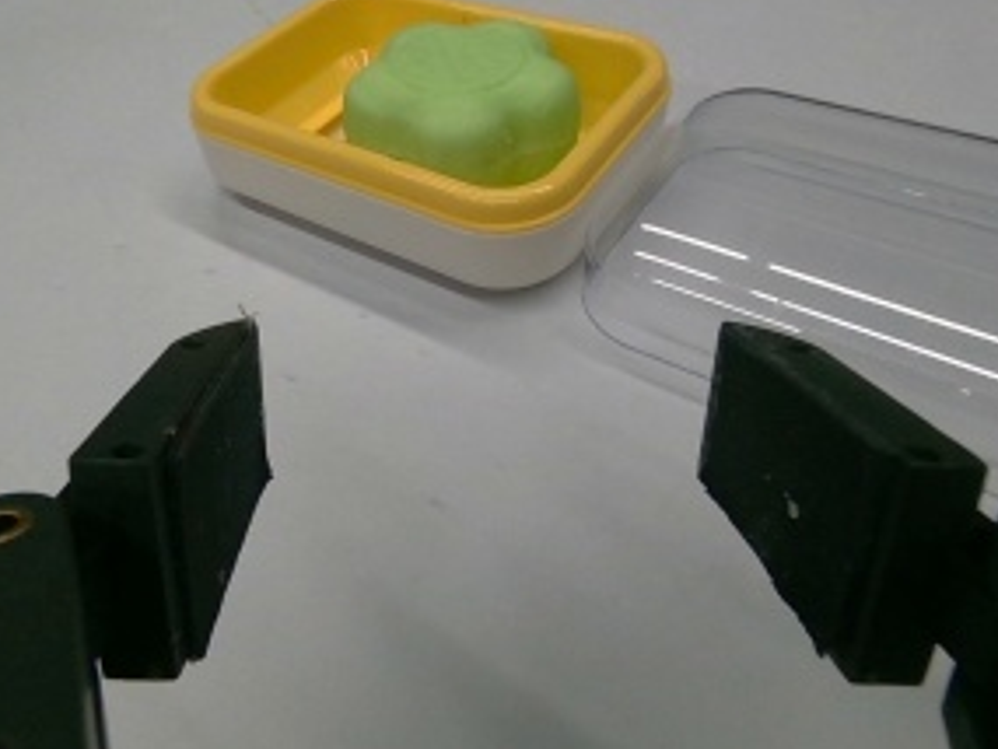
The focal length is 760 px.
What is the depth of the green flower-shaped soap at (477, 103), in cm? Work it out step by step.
True size: about 6.3 cm
Edges: (344, 103), (579, 103)
Size in the image = 579 - 344 = 235 px
Depth = focal length * true size / size in the image = 760 * 6.3 / 235 = 20.4 cm
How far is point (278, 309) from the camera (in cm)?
21.6
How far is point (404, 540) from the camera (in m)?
0.164
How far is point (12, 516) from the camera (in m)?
0.067
